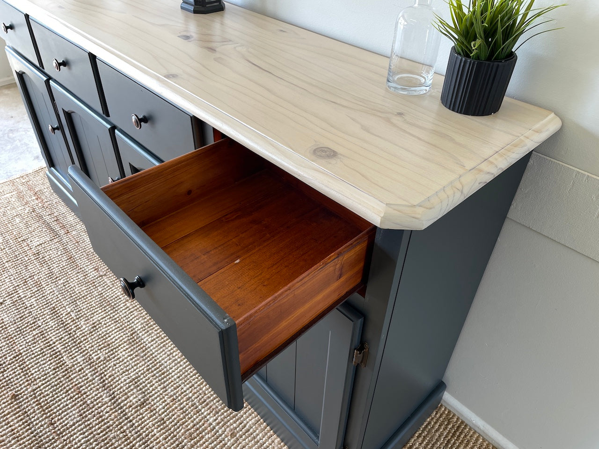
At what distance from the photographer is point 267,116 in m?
0.65

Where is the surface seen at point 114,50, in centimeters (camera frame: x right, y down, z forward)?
(-35, -33, 87)

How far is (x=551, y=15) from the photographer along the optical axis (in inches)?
25.8

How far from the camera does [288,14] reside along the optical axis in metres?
1.05

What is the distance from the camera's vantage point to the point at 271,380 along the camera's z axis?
1.02 m

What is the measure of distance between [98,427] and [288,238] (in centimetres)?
80

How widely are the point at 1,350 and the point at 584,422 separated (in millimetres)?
1502

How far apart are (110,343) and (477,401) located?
103 cm

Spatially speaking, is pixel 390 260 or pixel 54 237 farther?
pixel 54 237

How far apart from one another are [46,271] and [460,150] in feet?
4.84

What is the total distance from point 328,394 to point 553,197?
0.53 meters

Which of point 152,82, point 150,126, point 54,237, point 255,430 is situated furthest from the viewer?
point 54,237

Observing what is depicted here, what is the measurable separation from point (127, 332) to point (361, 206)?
111cm

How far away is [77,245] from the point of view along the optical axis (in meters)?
1.66

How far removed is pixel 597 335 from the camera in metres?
0.81

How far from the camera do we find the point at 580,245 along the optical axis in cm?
76

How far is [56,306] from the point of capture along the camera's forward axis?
144 centimetres

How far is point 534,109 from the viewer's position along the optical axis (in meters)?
0.70

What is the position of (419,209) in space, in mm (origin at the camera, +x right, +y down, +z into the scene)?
(129, -16, 488)

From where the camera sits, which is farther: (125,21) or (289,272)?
(125,21)

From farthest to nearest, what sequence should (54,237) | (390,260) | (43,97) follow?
(54,237)
(43,97)
(390,260)

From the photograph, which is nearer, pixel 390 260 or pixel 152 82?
pixel 390 260

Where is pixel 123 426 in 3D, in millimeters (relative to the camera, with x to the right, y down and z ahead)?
(-448, 513, 1146)
